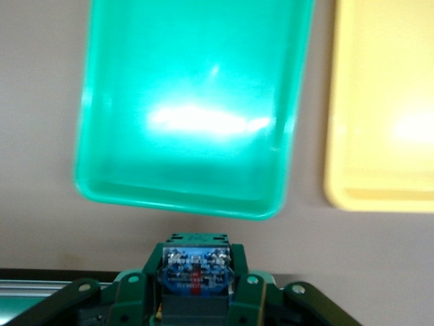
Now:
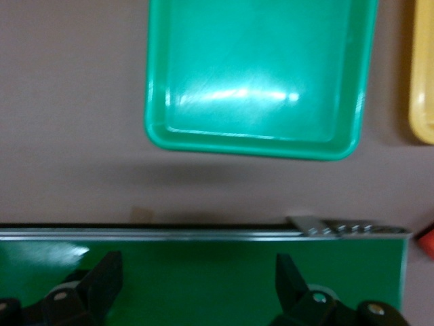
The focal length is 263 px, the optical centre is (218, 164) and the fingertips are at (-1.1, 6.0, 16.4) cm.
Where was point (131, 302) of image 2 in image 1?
out of view
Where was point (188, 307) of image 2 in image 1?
out of view
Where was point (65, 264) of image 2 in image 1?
out of view
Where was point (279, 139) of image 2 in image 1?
[210, 195]
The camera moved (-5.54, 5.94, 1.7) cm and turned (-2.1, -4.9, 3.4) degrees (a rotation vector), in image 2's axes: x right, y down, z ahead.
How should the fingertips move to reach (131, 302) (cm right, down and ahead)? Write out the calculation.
In image 1: out of view, so can't triangulate
Depth ≈ 28.1 cm
Right of the camera ≈ -9.4 cm
Down from the camera ≈ 14.9 cm
Offset = (right, down, depth) - fingertips = (-9.4, 14.9, 28.1) - (-1.1, 6.0, 16.4) = (-8.3, 8.9, 11.7) cm
Would the fingertips close on that exact spot? no
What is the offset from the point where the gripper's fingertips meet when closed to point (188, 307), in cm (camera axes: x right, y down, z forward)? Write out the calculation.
In image 1: out of view, so can't triangulate
Depth ≈ 28.2 cm
Right of the camera ≈ -3.2 cm
Down from the camera ≈ 15.5 cm
Offset = (right, down, depth) - fingertips = (-3.2, 15.5, 28.2) - (-1.1, 6.0, 16.4) = (-2.1, 9.5, 11.8) cm
Would the fingertips close on that exact spot? no
